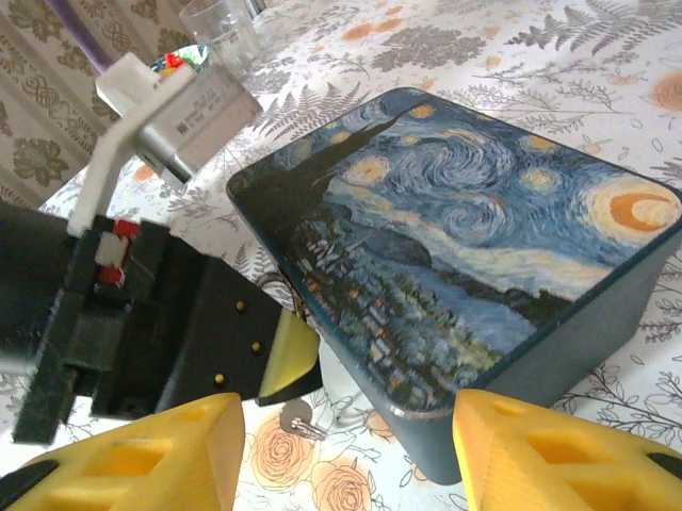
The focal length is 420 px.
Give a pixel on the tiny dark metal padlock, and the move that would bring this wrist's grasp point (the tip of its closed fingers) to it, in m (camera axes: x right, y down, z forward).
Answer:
[301, 423], offset (-0.024, 0.055, 0.129)

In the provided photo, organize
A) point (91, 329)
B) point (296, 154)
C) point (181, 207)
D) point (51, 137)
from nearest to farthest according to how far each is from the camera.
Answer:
point (91, 329)
point (296, 154)
point (181, 207)
point (51, 137)

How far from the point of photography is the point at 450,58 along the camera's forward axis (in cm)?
40.2

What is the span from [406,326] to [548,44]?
341mm

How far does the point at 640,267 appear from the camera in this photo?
0.450 ft

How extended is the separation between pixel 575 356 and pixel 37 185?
0.701 meters

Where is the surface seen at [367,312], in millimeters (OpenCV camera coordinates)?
(8, 20, 146)

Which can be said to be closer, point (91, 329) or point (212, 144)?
point (91, 329)

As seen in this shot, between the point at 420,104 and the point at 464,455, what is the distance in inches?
7.55

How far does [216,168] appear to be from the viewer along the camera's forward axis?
427mm

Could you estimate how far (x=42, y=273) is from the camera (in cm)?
12.6

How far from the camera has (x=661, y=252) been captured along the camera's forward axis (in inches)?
5.53

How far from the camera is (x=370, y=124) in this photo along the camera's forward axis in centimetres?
22.9

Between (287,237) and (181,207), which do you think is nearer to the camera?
(287,237)

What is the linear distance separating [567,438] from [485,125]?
0.166 meters

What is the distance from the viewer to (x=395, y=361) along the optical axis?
131 mm

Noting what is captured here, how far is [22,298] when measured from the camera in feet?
0.401

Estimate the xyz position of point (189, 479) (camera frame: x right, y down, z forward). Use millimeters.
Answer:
(-24, 35, 64)
